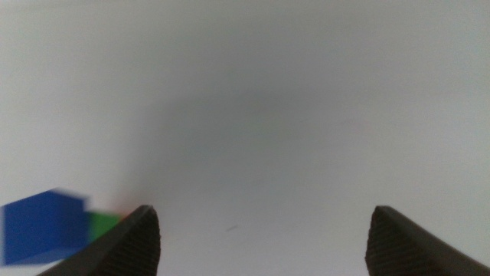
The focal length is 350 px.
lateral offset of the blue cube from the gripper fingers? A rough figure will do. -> left: 18 cm
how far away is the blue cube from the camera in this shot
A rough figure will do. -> 31 cm
